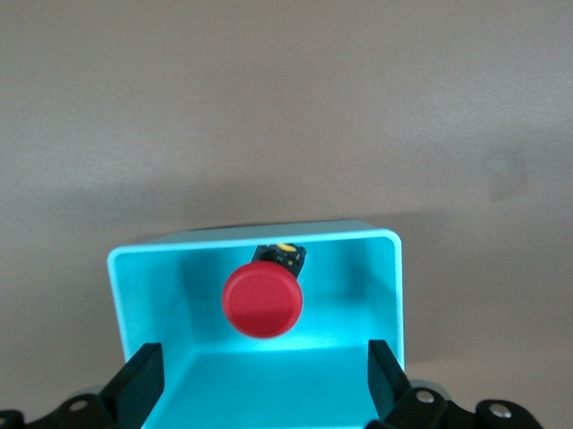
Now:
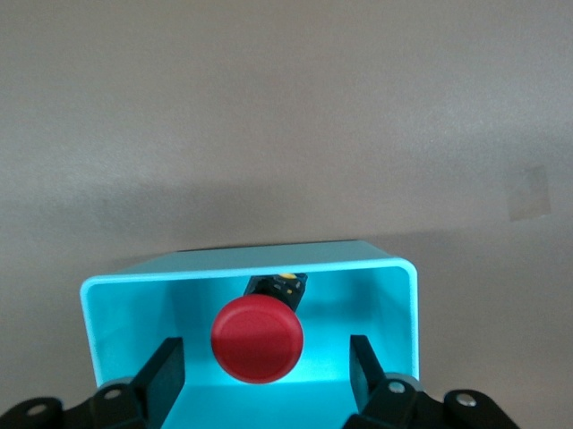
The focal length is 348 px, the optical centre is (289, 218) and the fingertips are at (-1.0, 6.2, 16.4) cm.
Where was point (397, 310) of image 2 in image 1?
[385, 280]
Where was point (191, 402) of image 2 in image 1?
[201, 368]
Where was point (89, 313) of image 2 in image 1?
[115, 279]
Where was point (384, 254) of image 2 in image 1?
[373, 227]
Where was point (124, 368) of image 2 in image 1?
[146, 333]
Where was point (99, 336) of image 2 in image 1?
[124, 301]
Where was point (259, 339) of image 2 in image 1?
[264, 299]
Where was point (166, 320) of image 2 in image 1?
[179, 292]
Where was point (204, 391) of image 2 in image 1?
[213, 357]
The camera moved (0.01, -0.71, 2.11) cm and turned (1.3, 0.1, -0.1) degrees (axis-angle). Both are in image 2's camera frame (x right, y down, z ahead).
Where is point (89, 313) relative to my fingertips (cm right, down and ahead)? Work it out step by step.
Match in image 1: (115, 279)
Lens distortion: small
Corrected for the turn = (115, 279) rotated by (-1.3, -0.1, 0.1) degrees = (113, 287)
Parallax in y = 287 - 313 = -26 px
Pixels from centre = 287 - 218 = 69 px
Depth = (focal length · move down - pixels from centre · move ahead) / parallax = (348 · (-0.71) - 69 · 2.11) / (-26) = (-247.08 - 145.59) / (-26) = -392.67 / (-26) = 15.1 cm
Right of the camera = (x - centre x) · depth / focal length = (89 - 289) · 15.1 / 348 = -8.7 cm
Down from the camera = (y - centre y) · depth / focal length = (313 - 218) · 15.1 / 348 = 4.1 cm
From the fingertips = (right, down, depth) - fingertips = (-8.7, 4.1, 15.1) - (-1.0, 6.2, 16.4) = (-7.7, -2.1, -1.3) cm
Between the fingers? no
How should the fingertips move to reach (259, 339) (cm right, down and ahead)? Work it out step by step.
Match in image 1: (264, 299)
Lens distortion: small
Corrected for the turn = (264, 299) rotated by (-1.3, -0.1, 0.1) degrees = (263, 307)
Parallax in y = 307 - 339 = -32 px
Pixels from centre = 307 - 218 = 89 px
Depth = (focal length · move down - pixels from centre · move ahead) / parallax = (348 · (-0.71) - 89 · 2.11) / (-32) = (-247.08 - 187.79) / (-32) = -434.87 / (-32) = 13.6 cm
Right of the camera = (x - centre x) · depth / focal length = (259 - 289) · 13.6 / 348 = -1.2 cm
Down from the camera = (y - centre y) · depth / focal length = (339 - 218) · 13.6 / 348 = 4.7 cm
From the fingertips = (right, down, depth) - fingertips = (-1.2, 4.7, 13.6) - (-1.0, 6.2, 16.4) = (-0.2, -1.5, -2.8) cm
Between the fingers? maybe
